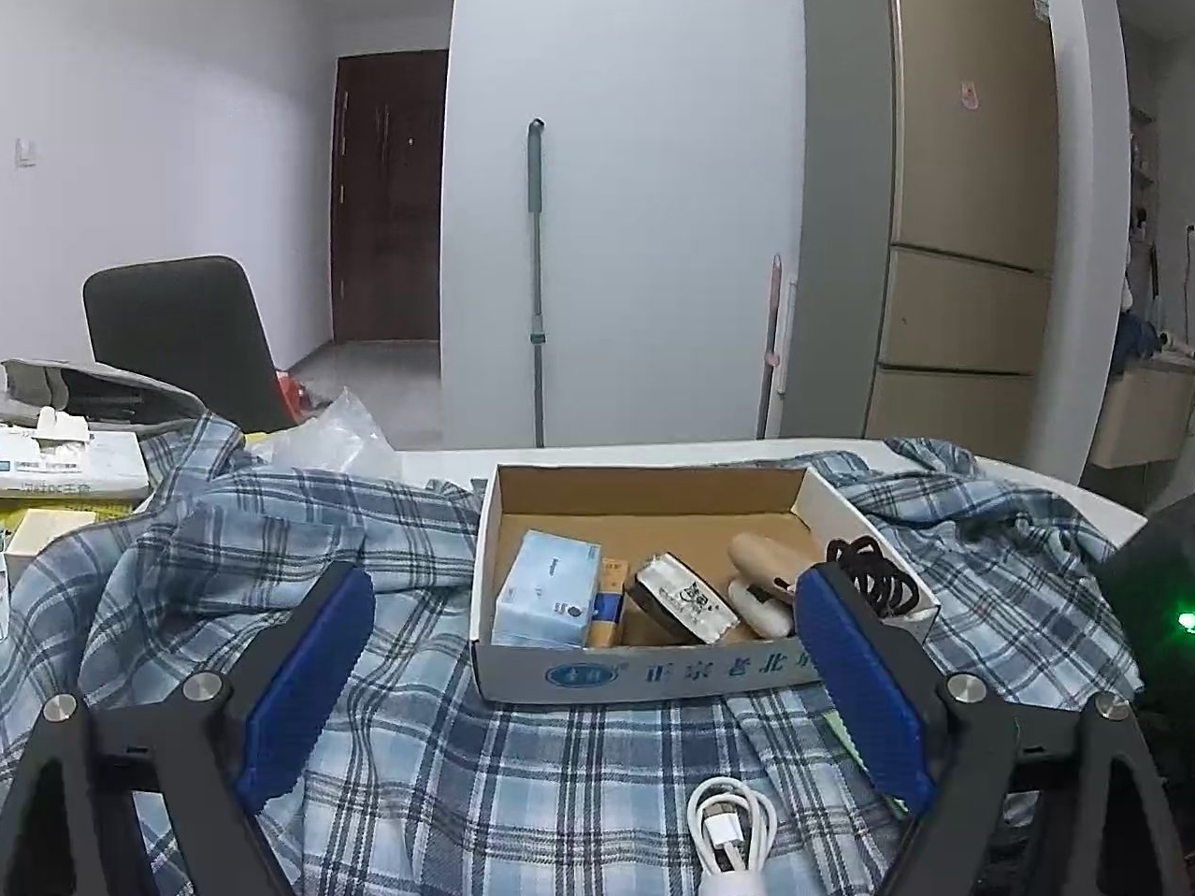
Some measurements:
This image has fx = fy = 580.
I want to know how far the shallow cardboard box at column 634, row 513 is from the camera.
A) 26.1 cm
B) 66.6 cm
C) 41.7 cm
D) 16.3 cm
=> C
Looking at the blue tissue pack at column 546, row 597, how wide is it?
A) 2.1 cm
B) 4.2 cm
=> B
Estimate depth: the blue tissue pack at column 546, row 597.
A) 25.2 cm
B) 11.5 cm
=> A
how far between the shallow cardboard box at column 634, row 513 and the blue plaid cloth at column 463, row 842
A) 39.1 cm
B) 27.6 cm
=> B
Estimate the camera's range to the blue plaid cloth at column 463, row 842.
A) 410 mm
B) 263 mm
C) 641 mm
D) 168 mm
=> D
